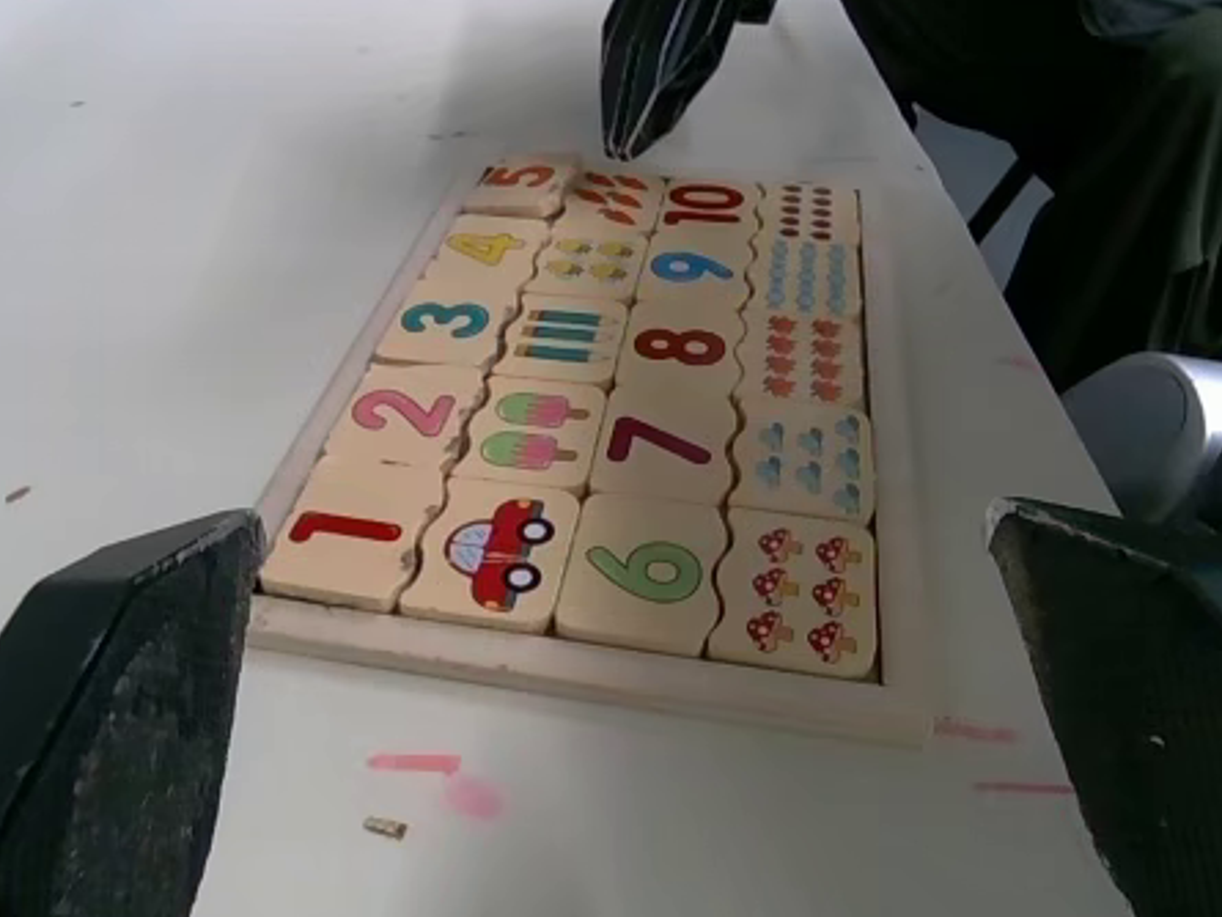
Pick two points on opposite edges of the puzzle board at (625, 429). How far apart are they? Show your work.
True size ≈ 12.9 cm
Opposite edges: (328, 388), (912, 470)
Apparent size = √((912 − 328)² + (470 − 388)²) = 590 px
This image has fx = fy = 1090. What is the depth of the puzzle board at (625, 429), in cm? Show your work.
Distance from the camera = focal length × true size ÷ apparent size = 1090 × 12.9 ÷ 590 = 23.8 cm
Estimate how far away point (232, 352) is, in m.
0.267
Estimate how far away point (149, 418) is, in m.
0.247
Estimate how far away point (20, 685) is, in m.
0.064
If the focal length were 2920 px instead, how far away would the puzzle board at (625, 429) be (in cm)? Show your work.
Distance from the camera = focal length × true size ÷ apparent size = 2920 × 12.9 ÷ 590 = 63.8 cm
